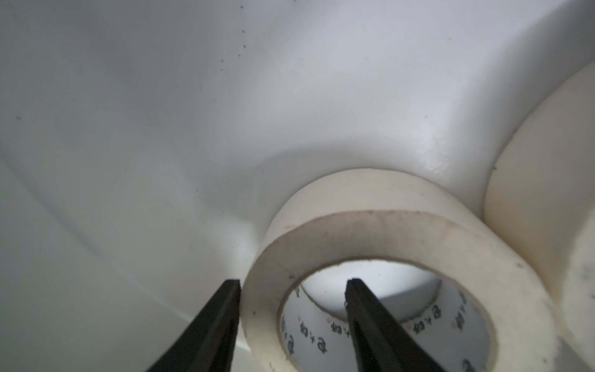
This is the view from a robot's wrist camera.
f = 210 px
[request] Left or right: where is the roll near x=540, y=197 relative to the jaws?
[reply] right
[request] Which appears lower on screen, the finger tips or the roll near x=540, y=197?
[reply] the finger tips
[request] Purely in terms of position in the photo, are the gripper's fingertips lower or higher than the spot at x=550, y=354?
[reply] higher
